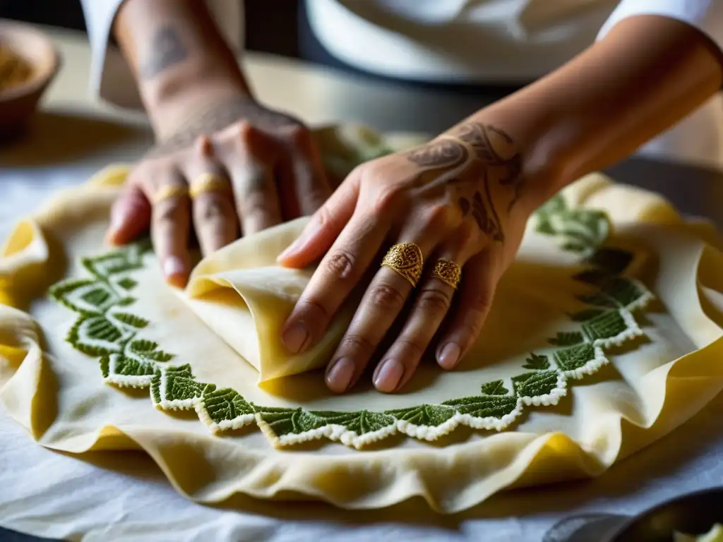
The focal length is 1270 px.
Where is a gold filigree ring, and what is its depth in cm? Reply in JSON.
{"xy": [404, 261], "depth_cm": 61.9}
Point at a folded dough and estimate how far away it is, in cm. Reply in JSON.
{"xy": [260, 301], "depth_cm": 60.2}
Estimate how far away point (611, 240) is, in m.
0.739
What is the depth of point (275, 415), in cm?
57.0
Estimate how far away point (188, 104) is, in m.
0.790
